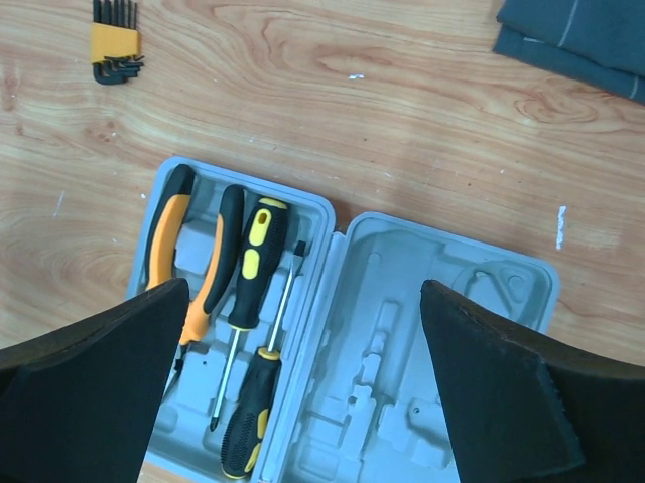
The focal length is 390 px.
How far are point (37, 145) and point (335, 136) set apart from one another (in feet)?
0.746

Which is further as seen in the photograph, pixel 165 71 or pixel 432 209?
pixel 165 71

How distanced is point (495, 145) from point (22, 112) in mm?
341

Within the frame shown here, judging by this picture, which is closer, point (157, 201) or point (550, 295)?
point (550, 295)

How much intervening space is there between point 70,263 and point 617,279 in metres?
0.369

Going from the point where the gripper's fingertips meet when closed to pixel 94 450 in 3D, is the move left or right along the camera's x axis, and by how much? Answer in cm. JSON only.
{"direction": "left", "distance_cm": 4.5}

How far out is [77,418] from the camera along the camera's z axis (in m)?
0.082

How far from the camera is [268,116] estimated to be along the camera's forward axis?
262 mm

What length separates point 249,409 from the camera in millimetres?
244

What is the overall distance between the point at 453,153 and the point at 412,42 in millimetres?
74

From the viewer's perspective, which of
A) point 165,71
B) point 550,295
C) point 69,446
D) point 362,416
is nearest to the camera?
point 69,446

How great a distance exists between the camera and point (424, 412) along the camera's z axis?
0.238 metres

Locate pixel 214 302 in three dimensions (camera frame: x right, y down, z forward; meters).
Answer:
(-0.066, 0.040, 0.245)

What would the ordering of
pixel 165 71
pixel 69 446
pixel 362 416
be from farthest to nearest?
1. pixel 165 71
2. pixel 362 416
3. pixel 69 446

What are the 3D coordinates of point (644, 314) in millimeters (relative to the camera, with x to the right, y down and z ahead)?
(190, 44, 226)

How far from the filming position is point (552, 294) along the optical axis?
0.708ft

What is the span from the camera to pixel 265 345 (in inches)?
9.92

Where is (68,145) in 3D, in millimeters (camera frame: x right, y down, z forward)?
(-188, -70, 289)

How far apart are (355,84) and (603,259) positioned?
0.184 m

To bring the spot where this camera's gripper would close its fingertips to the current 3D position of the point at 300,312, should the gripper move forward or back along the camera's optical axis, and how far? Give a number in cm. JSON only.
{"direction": "forward", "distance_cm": 9.3}

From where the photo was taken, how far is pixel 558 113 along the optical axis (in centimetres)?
23.1

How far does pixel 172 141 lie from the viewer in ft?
0.901

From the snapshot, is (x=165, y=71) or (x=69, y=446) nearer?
(x=69, y=446)

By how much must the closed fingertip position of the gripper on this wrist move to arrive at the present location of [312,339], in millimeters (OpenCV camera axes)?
(2, 44, 96)

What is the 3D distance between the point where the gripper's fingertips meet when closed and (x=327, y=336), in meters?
0.108

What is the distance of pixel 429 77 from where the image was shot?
0.798ft
